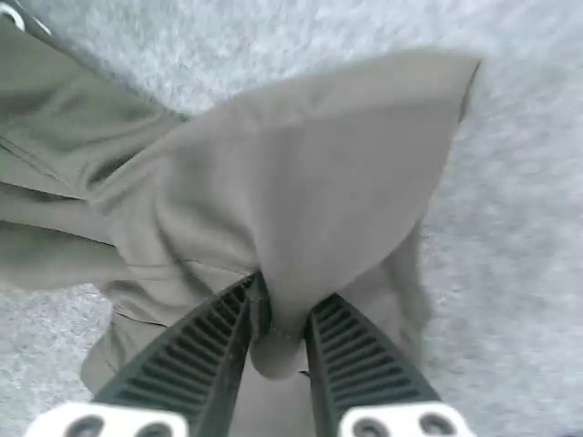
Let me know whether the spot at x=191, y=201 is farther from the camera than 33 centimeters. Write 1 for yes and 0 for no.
0
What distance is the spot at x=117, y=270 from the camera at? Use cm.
The depth is 17.7 centimeters.
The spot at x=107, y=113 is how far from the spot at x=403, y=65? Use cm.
Estimated: 12.8 centimeters.
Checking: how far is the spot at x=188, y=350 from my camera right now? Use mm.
The spot at x=188, y=350 sits about 94 millimeters away.
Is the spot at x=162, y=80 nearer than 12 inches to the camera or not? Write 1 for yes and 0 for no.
1
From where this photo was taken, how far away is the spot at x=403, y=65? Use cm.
Roughly 18.4 centimeters from the viewpoint.
